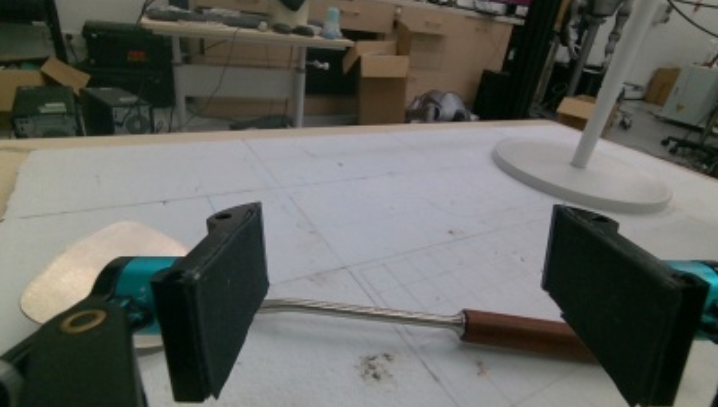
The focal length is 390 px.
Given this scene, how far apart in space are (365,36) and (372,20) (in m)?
0.116

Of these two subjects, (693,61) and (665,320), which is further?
(693,61)

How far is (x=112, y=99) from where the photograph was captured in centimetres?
150.0

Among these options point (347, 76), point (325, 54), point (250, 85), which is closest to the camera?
point (250, 85)

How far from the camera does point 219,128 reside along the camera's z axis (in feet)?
7.638

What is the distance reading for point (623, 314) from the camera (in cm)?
7.2

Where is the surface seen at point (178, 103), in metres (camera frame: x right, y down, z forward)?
(-0.862, -0.481, 1.871)

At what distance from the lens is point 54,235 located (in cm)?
25.0

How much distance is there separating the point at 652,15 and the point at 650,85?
5.341 m

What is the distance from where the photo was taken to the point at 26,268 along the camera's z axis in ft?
0.726

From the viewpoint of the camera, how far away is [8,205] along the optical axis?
273 millimetres

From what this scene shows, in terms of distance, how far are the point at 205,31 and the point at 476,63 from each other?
2543 millimetres

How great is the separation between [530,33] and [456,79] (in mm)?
1653

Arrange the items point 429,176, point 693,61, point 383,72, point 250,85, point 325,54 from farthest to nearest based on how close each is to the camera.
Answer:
point 693,61, point 325,54, point 383,72, point 250,85, point 429,176

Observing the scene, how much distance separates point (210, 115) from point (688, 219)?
2.496 metres

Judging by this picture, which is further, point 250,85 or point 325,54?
point 325,54

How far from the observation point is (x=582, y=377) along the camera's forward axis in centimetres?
20.1

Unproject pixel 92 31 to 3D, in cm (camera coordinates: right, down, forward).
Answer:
(-150.9, -97.6, 221.9)

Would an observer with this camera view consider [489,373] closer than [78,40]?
Yes

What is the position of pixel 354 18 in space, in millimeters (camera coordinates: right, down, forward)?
(-29, -1221, 2569)

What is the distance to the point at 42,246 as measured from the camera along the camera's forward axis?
239mm

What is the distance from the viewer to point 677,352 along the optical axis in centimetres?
6.3

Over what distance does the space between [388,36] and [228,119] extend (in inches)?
49.12
